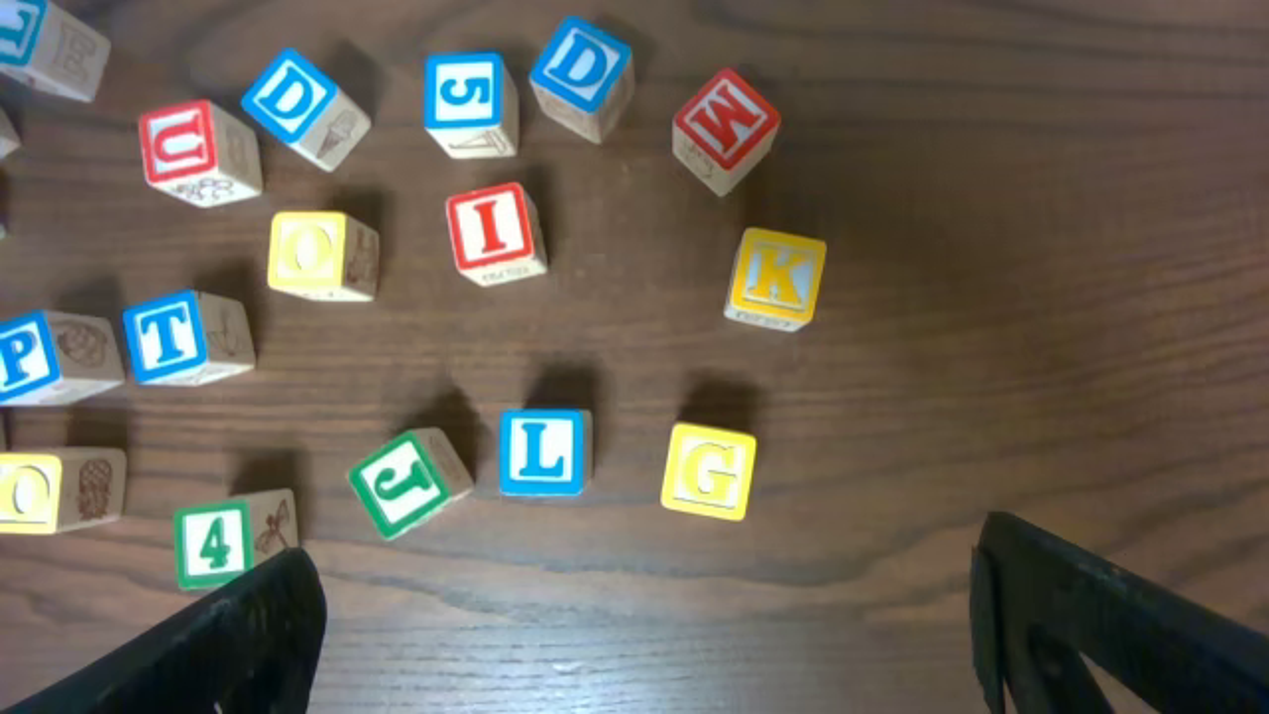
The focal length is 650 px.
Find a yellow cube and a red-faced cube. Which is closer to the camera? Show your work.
Yellow cube: pixel (710, 453), depth: about 22.9 cm
Red-faced cube: pixel (201, 149), depth: about 25.2 cm
Depths: 22.9 < 25.2
Closer to the camera: yellow cube
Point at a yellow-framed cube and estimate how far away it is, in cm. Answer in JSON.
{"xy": [324, 246], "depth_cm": 24.5}
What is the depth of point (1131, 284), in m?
0.254
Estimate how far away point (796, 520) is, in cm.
25.5
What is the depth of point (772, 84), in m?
0.271
